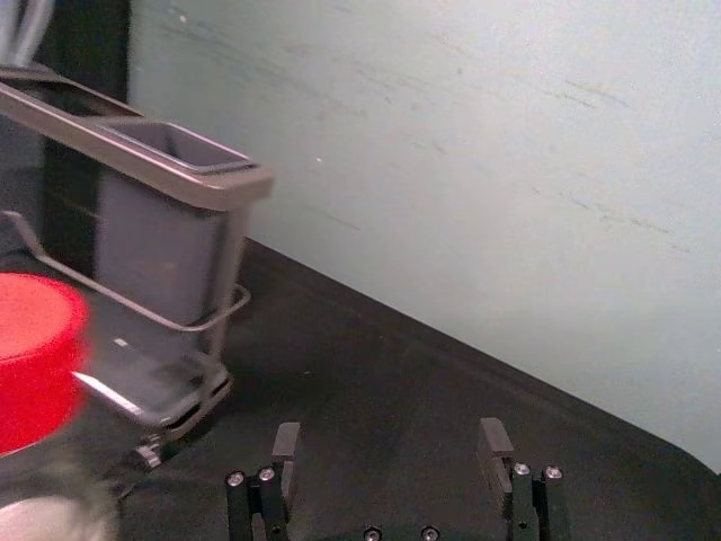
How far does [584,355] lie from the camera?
727mm

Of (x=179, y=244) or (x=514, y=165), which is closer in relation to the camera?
(x=179, y=244)

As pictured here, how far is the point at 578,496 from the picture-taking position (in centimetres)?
33.3

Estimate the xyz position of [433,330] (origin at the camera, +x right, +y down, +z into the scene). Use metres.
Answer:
(0.079, 0.063, 0.476)

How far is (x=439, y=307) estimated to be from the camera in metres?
0.791

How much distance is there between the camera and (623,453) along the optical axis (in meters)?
0.387

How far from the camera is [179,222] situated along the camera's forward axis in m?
0.214

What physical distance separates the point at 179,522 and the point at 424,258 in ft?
1.964

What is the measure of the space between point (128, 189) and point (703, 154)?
2.274ft

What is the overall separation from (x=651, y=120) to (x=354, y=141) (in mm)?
431

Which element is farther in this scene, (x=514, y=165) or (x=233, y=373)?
(x=514, y=165)

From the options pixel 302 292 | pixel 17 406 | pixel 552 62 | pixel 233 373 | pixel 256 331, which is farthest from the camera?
pixel 552 62

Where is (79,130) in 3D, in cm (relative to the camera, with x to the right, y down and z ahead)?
(-13.1, -6.6, 20.5)

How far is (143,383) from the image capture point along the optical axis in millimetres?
276

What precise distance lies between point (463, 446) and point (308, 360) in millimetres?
141

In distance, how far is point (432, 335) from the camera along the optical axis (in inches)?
18.41

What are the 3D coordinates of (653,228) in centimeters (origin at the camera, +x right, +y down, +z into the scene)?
(42.5, -6.3, 63.5)

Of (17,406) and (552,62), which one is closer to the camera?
(17,406)

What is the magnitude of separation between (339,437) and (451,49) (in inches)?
22.73

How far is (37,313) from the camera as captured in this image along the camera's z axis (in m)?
0.080

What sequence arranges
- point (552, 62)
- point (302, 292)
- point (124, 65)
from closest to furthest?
point (302, 292)
point (552, 62)
point (124, 65)

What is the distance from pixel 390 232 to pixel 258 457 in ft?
1.791

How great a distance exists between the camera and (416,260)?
30.59 inches
